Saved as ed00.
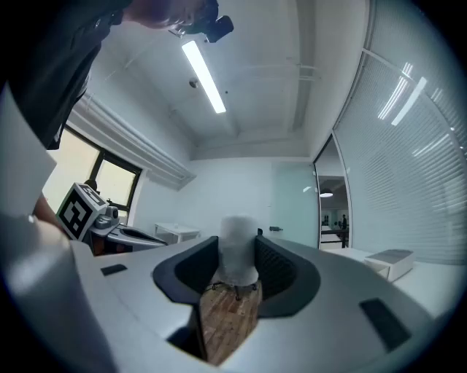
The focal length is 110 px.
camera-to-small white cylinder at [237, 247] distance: 0.10 metres
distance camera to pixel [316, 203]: 1.74 metres
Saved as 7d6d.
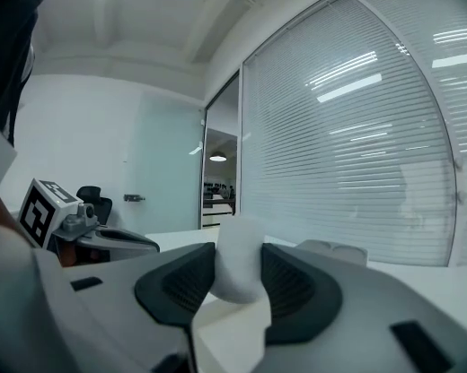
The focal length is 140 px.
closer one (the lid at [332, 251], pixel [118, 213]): The lid at [332, 251]
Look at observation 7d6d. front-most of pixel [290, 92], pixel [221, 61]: Pixel [290, 92]
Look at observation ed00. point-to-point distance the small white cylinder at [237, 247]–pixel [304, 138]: 2.92 metres
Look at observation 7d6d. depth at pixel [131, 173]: 1.30 metres
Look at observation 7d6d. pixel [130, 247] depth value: 0.13 metres
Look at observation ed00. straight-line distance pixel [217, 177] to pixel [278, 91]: 2.19 metres
